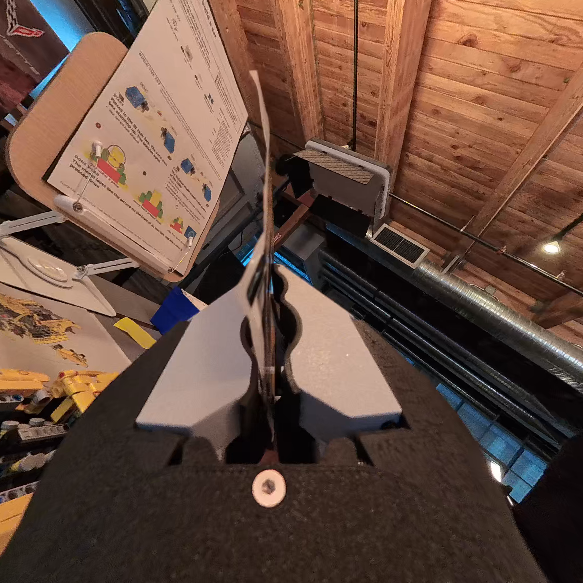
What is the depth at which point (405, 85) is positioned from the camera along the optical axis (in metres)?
2.598

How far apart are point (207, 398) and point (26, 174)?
38.7 centimetres

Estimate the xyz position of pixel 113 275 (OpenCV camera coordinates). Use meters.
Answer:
(-2.043, -0.180, 3.049)

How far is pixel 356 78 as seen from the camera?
302.9 cm

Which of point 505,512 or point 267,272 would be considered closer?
point 505,512

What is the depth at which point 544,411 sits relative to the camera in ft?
14.629

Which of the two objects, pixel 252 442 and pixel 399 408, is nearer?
pixel 399 408

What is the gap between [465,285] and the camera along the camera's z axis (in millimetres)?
3550

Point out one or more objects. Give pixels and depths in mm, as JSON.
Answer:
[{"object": "sticker sheet", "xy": [268, 215], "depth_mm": 103}, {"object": "wooden ceiling", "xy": [465, 69], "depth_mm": 2367}, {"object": "stand", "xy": [47, 128], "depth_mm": 300}]

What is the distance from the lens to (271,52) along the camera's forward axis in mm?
3606

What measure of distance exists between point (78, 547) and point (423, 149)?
3875mm

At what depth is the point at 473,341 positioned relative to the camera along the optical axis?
4856 millimetres

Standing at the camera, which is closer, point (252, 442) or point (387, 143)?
point (252, 442)

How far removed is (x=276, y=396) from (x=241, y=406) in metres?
0.100

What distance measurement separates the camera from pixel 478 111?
2.543 m

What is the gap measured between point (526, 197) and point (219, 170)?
3.348 meters

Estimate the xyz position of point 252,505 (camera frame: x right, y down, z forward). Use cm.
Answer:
(-0.7, 3.6, 4.7)

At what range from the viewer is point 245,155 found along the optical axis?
4966mm
